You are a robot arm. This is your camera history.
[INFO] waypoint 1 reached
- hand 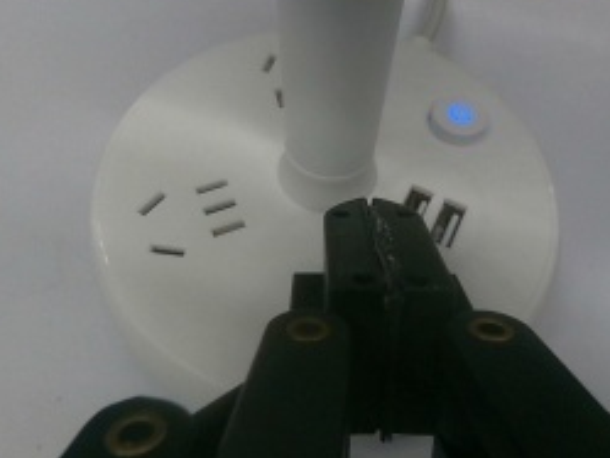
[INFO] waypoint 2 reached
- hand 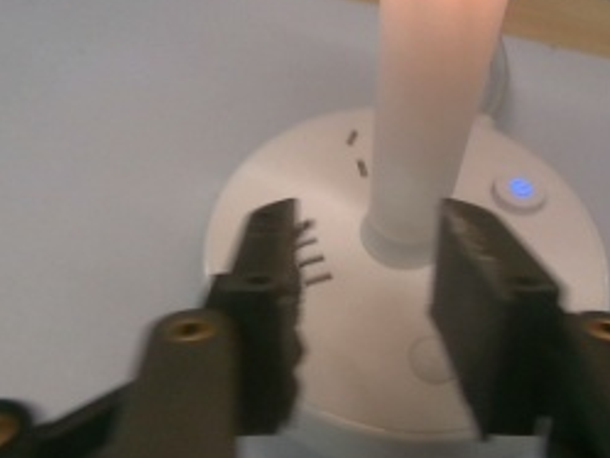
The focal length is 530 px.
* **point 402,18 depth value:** 0.091 metres
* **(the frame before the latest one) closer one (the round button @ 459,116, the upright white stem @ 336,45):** the upright white stem
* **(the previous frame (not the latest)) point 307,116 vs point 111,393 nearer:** point 307,116
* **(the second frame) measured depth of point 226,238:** 0.155 metres
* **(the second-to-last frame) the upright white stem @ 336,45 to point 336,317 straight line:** 0.039 metres
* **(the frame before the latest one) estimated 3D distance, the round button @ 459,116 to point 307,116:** 0.058 metres
